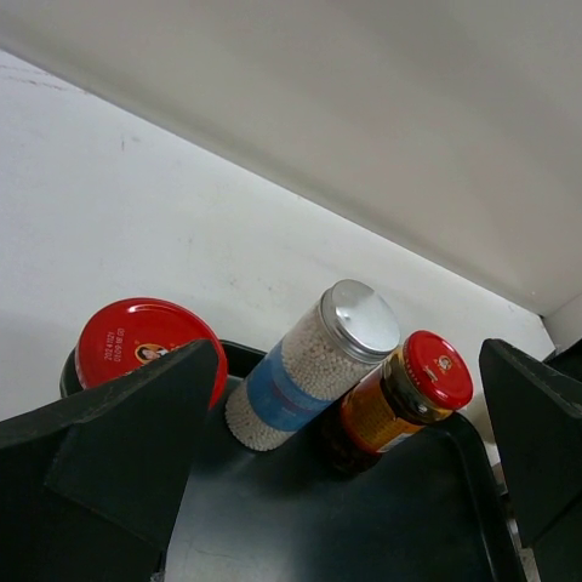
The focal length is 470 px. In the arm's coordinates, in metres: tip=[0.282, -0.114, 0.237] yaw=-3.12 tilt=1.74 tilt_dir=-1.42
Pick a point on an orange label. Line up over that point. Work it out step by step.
Orange label: at (371, 423)
Going straight down, the gripper lands at: (107, 578)
Error right in the image ≈ 0.131 m
Error up in the image ≈ 0.118 m
Image right, in the arm's axes = (cos(yaw), sin(yaw)) = (cos(-3.12), sin(-3.12)) = (-1.000, -0.022)
Image up, in the arm's axes = (-sin(yaw), cos(yaw)) = (0.022, -1.000)
Move = error right × image right + error up × image up = 0.131 × (-1.000, -0.022) + 0.118 × (0.022, -1.000) = (-0.128, -0.121) m
Goal = tip + move = (0.282, -0.114) + (-0.128, -0.121) = (0.154, -0.235) m
Distance to move = √((-0.128)² + (-0.121)²) = 0.176 m
Lined up already (within 0.02 m)? 0.176 ≥ 0.02, so no
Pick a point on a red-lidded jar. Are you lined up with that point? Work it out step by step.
Red-lidded jar: at (422, 382)
Going straight down, the gripper lands at: (107, 578)
Error right in the image ≈ 0.128 m
Error up in the image ≈ 0.115 m
Image right, in the arm's axes = (cos(yaw), sin(yaw)) = (cos(-3.12), sin(-3.12)) = (-1.000, -0.022)
Image up, in the arm's axes = (-sin(yaw), cos(yaw)) = (0.022, -1.000)
Move = error right × image right + error up × image up = 0.128 × (-1.000, -0.022) + 0.115 × (0.022, -1.000) = (-0.125, -0.118) m
Goal = tip + move = (0.282, -0.114) + (-0.125, -0.118) = (0.157, -0.232) m
Distance to move = √((-0.125)² + (-0.118)²) = 0.172 m
Lined up (within 0.02 m)? 0.172 ≥ 0.02, so no
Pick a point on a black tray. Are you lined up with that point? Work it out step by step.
Black tray: at (266, 515)
Going straight down, the gripper lands at: (107, 578)
Error right in the image ≈ 0.089 m
Error up in the image ≈ 0.061 m
Image right, in the arm's axes = (cos(yaw), sin(yaw)) = (cos(-3.12), sin(-3.12)) = (-1.000, -0.022)
Image up, in the arm's axes = (-sin(yaw), cos(yaw)) = (0.022, -1.000)
Move = error right × image right + error up × image up = 0.089 × (-1.000, -0.022) + 0.061 × (0.022, -1.000) = (-0.088, -0.063) m
Goal = tip + move = (0.282, -0.114) + (-0.088, -0.063) = (0.194, -0.177) m
Distance to move = √((-0.088)² + (-0.063)²) = 0.108 m
Lined up (within 0.02 m)? 0.108 ≥ 0.02, so no
